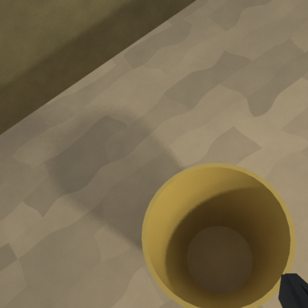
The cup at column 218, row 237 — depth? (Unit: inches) 12.0
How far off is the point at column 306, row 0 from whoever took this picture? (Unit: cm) 40.9
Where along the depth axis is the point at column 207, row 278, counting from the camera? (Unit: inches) 11.5
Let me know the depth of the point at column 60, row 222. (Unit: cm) 34.7
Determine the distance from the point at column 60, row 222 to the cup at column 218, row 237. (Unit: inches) 6.4
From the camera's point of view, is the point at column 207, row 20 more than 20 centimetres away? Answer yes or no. yes
